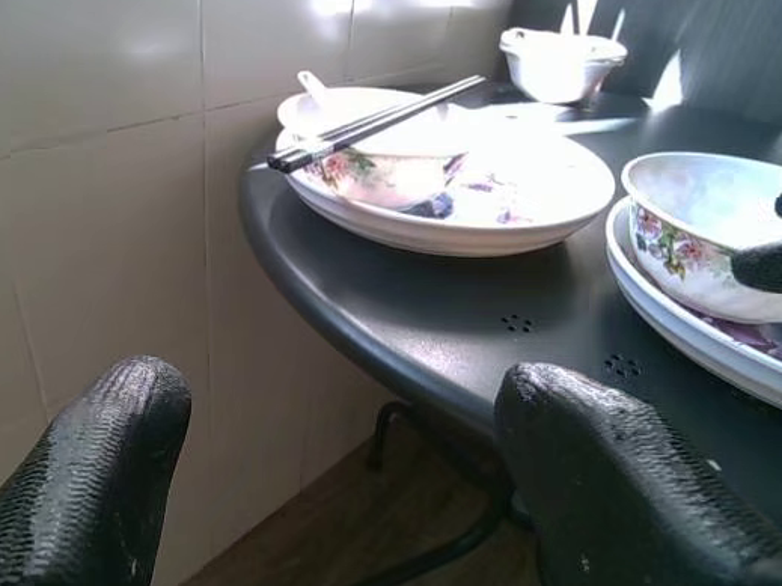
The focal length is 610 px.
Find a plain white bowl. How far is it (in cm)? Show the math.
Position in the image: (556, 68)
Endpoints: (509, 63), (609, 73)
Size in pixels = sqrt((609 - 509)**2 + (73 - 63)**2) = 100 px
Real size ~ 10.7 cm
Distance from the camera = focal length * real size / size in pixels = 610 * 10.7 / 100 = 65.3 cm
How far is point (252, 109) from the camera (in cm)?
57.3
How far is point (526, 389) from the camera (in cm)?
9.5
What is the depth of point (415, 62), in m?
0.737
